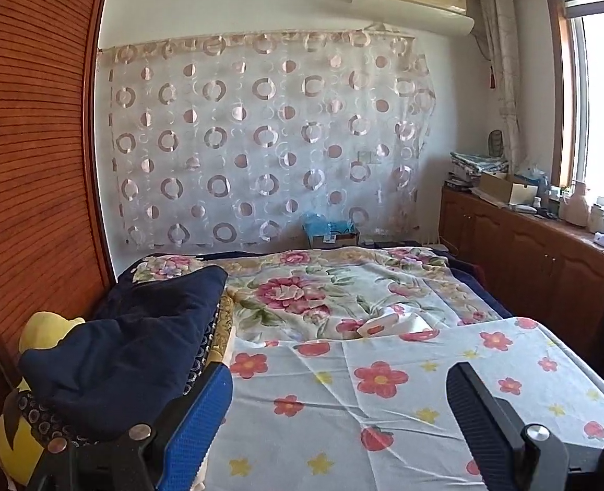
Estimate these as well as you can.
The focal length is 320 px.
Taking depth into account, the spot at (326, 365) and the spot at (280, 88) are six feet apart.
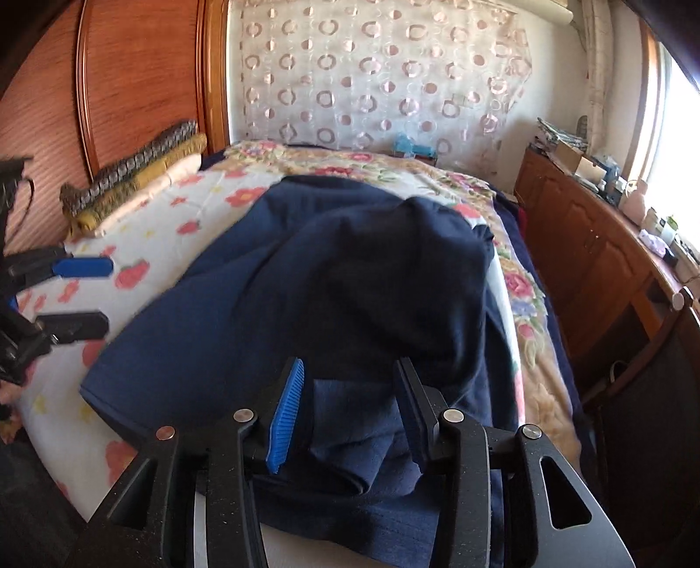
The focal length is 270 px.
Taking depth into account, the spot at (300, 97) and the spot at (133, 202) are six feet apart.
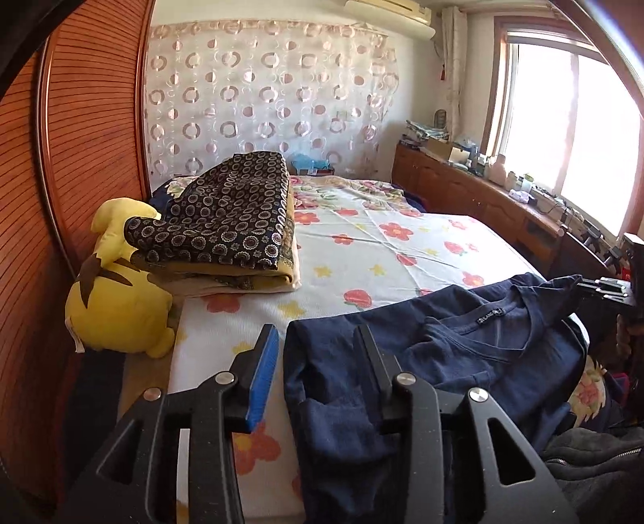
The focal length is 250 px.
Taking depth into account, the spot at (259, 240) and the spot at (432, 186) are six feet apart.
